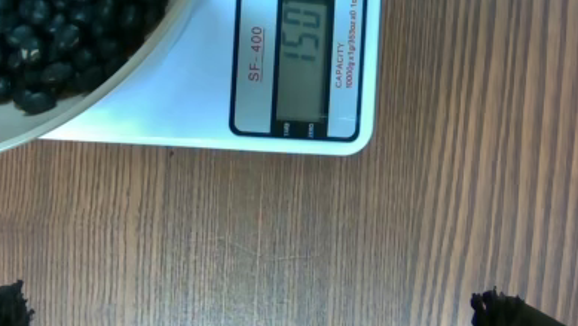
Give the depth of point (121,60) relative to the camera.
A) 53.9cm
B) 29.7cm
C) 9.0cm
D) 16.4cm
D
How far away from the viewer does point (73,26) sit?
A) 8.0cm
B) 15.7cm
B
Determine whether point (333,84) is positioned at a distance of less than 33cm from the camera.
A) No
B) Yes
B
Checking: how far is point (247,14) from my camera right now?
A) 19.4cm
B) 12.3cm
A
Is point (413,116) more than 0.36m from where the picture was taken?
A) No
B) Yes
A
